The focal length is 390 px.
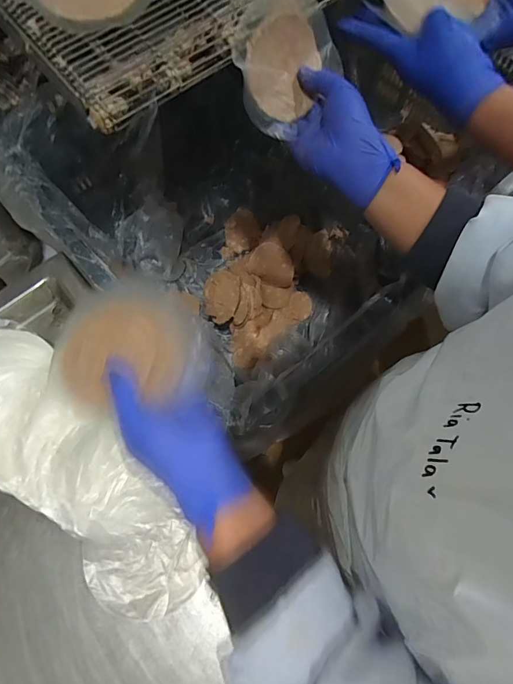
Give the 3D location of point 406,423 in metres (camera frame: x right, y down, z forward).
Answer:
(0.100, 0.054, 0.256)

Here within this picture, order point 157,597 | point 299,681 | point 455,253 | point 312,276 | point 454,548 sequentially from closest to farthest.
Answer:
point 454,548, point 299,681, point 455,253, point 157,597, point 312,276

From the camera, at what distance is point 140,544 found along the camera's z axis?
0.40m

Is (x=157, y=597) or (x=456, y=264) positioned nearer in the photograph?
(x=456, y=264)

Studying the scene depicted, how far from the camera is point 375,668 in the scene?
21.1 cm

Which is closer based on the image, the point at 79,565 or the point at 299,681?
the point at 299,681

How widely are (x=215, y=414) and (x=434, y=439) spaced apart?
0.23 meters

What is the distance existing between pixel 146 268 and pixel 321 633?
23.71 inches

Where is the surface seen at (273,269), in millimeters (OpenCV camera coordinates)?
(30, -120, 646)

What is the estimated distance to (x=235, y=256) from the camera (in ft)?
2.40

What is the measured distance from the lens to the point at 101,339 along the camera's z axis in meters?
0.33

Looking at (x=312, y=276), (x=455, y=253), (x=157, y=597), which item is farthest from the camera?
(x=312, y=276)

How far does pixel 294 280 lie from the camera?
697 millimetres

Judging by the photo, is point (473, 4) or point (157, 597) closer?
point (157, 597)

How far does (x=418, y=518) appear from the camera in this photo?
198 mm

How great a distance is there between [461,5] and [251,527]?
0.62 metres

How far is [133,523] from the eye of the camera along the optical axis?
400mm

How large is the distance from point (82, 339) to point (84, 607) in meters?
0.27

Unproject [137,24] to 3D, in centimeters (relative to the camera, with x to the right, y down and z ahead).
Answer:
(-9.9, -26.7, 33.4)

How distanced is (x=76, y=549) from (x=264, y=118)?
46.2 centimetres

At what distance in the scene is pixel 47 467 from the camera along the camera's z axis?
0.39 meters

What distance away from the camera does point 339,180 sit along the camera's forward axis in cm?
36.1

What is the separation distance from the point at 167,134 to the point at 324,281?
37.5 centimetres
